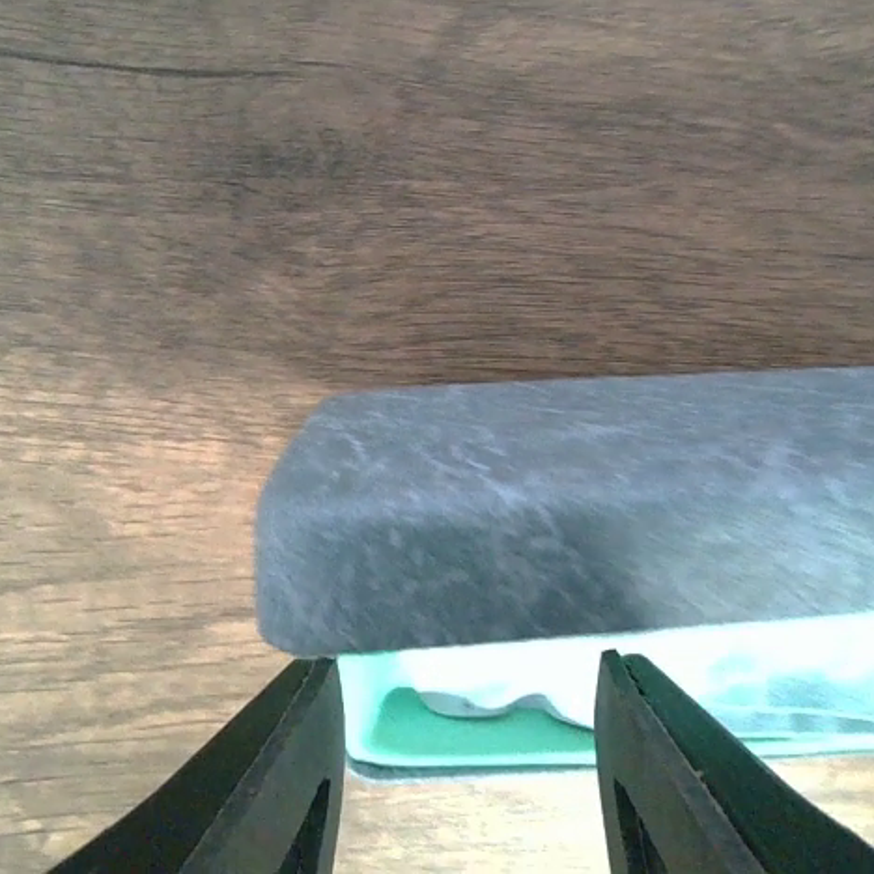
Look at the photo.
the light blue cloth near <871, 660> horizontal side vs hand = right
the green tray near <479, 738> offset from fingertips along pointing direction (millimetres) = 42
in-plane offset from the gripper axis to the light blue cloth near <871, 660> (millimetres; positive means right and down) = 89, 41
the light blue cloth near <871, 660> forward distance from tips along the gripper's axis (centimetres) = 5
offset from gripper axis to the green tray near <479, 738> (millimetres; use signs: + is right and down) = 2, 53
